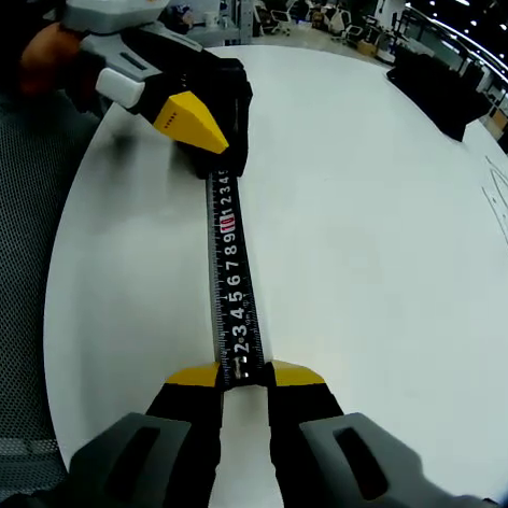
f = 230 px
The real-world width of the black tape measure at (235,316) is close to 2.3 centimetres.
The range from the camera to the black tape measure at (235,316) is 12.6 centimetres.
